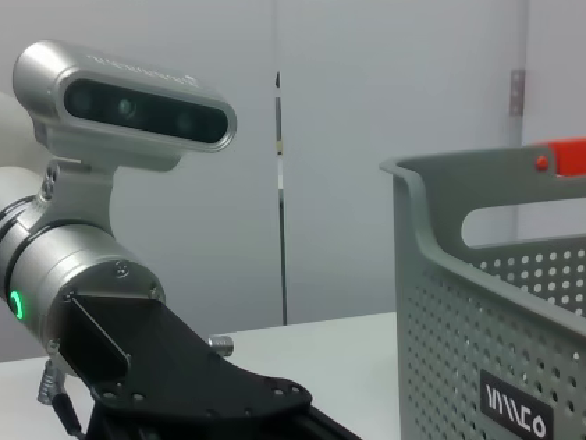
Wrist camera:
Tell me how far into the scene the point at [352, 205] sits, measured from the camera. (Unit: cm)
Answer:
91.8
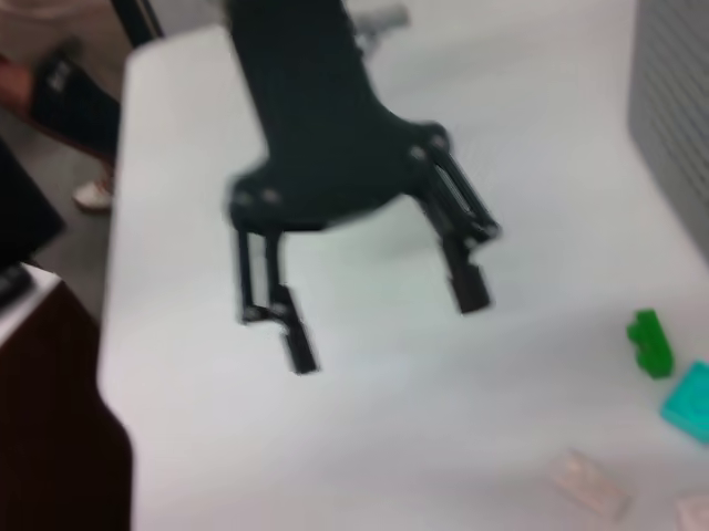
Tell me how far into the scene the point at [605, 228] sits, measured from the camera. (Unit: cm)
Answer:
39.0
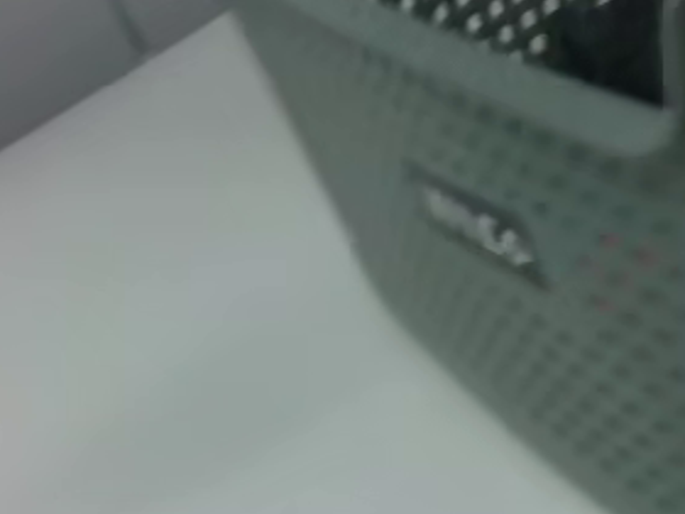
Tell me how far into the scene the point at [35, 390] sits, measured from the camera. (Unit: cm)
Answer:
55.1
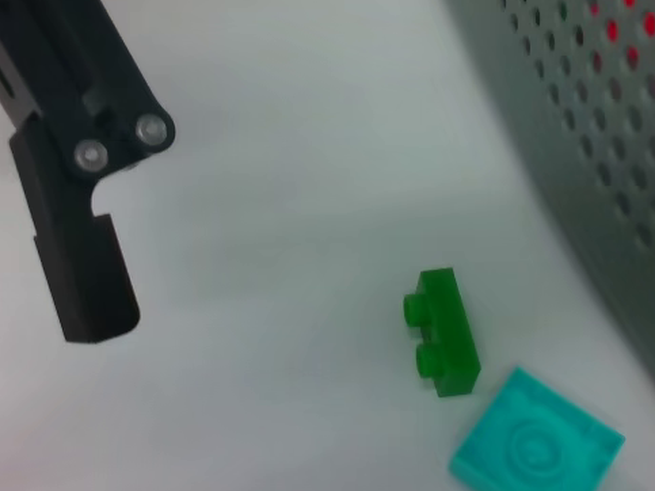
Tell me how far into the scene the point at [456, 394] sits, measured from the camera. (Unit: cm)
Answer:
21.7
